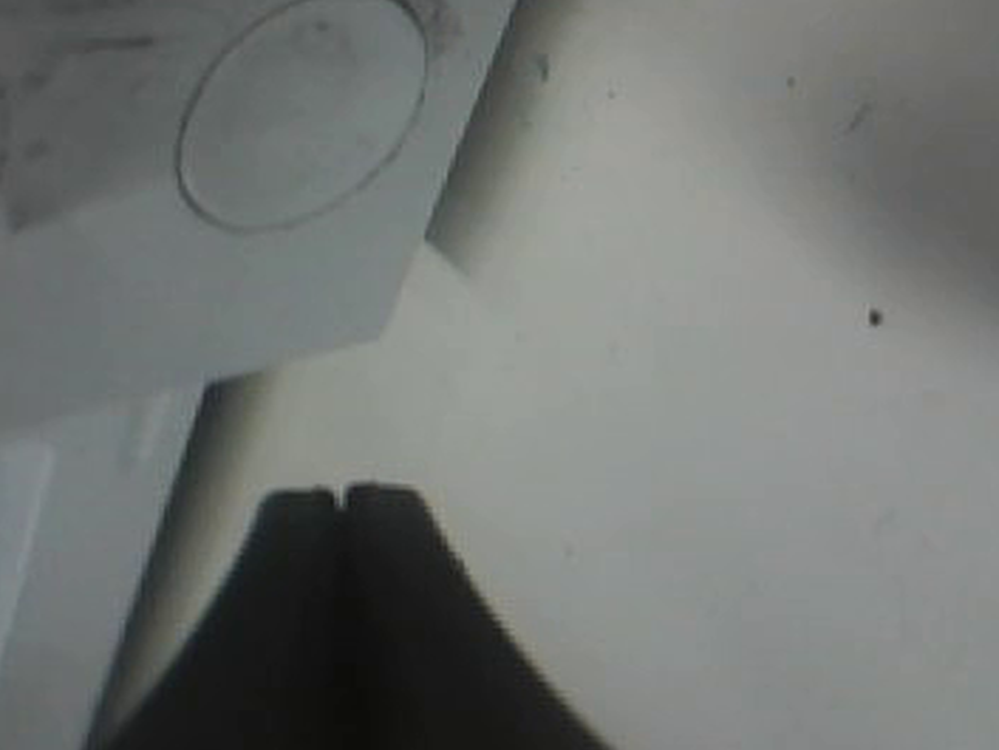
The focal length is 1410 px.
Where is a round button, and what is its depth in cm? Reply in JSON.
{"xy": [307, 108], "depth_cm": 16.8}
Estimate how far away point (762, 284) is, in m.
0.177
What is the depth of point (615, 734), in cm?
20.9
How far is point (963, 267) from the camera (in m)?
0.156
